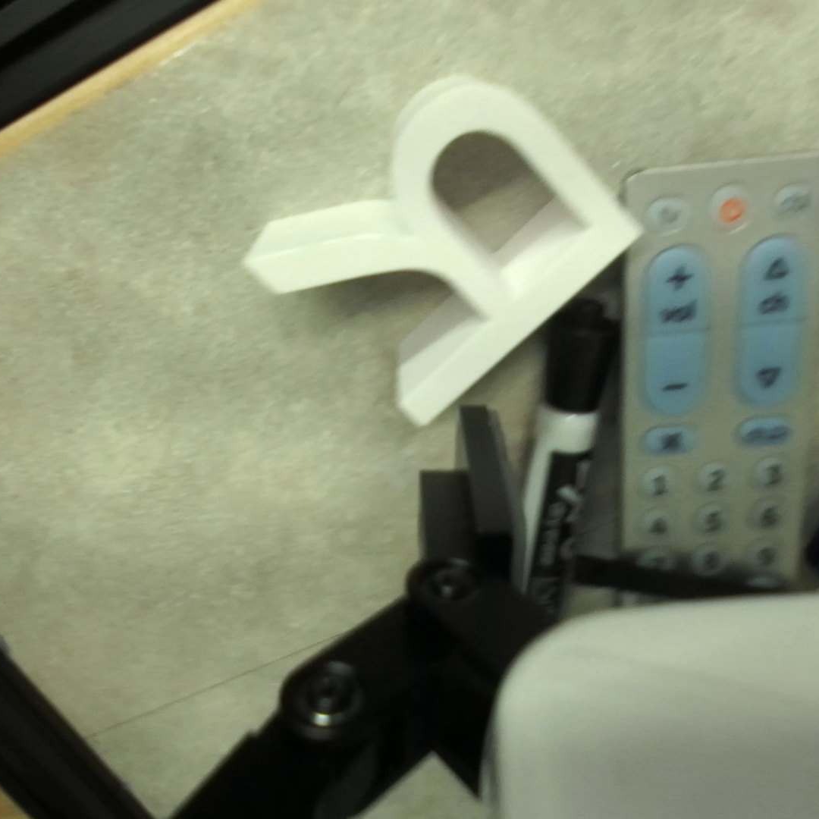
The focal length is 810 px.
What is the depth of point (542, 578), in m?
0.231
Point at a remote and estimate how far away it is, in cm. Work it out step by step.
Pixel: (711, 358)
Opposite edges: (689, 572), (729, 161)
Apparent span = sqrt((729 - 689)^2 + (572 - 161)^2) = 413 px
Physical span: about 10.6 cm
Depth = focal length * physical span / apparent span = 810 * 10.6 / 413 = 20.8 cm
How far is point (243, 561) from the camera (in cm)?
25.0
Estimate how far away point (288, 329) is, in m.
0.219
